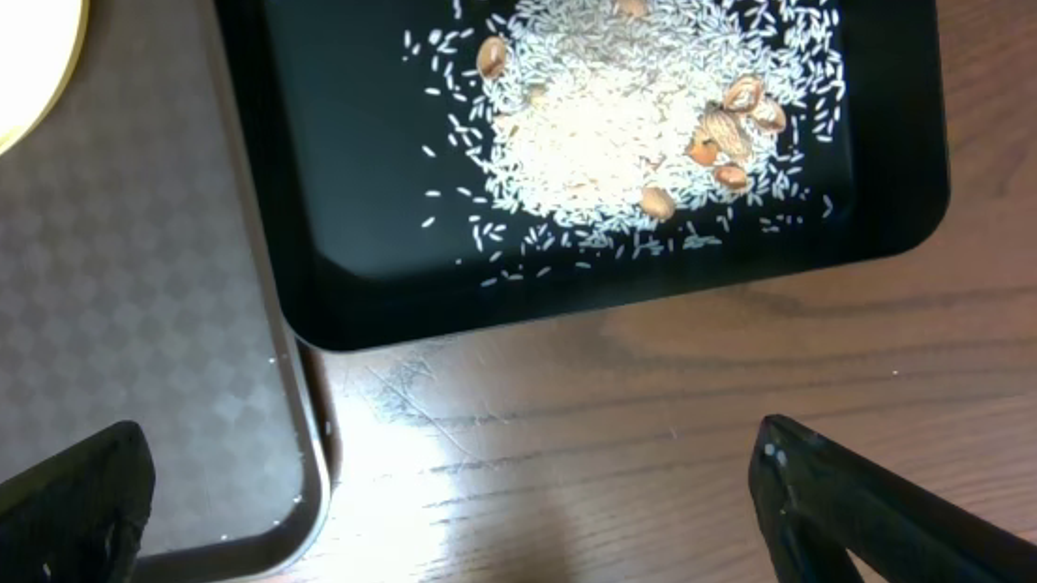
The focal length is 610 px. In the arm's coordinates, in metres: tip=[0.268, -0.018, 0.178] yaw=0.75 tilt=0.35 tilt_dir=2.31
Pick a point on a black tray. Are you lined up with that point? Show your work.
Black tray: pixel (342, 119)
Going straight down, the gripper lands at: (439, 292)
Offset right in the image ~ -0.044 m
Offset up in the image ~ 0.079 m
Image right, in the arm's axes = (cos(yaw), sin(yaw)) = (cos(0.75), sin(0.75)) = (0.732, 0.682)
Image up, in the arm's axes = (-sin(yaw), cos(yaw)) = (-0.682, 0.732)
Move = offset right * image right + offset up * image up = -0.044 * (0.732, 0.682) + 0.079 * (-0.682, 0.732) = (-0.086, 0.028) m
New position = tip + move = (0.268, -0.018) + (-0.086, 0.028) = (0.182, 0.010) m
Distance to move = sqrt((-0.086)**2 + 0.028**2) = 0.090 m
Lined up (within 0.02 m)? 0.090 >= 0.02, so no
